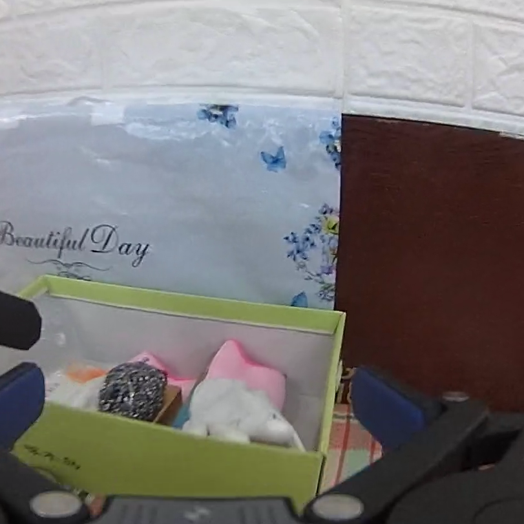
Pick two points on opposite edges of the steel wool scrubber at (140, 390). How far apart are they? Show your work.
Actual span: about 4.5 cm
Endpoints: (103, 382), (164, 396)
Span in the image = sqrt((164 - 103)^2 + (396 - 382)^2) = 63 px
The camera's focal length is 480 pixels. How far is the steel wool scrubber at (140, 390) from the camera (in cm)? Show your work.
Distance = focal length * actual span / span in the image = 480 * 4.5 / 63 = 34.3 cm
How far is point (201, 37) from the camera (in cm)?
35.7
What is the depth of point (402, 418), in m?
0.098
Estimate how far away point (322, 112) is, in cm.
33.7
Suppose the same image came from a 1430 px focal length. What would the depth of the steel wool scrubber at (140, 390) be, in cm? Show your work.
Distance = focal length * actual span / span in the image = 1430 * 4.5 / 63 = 102.1 cm
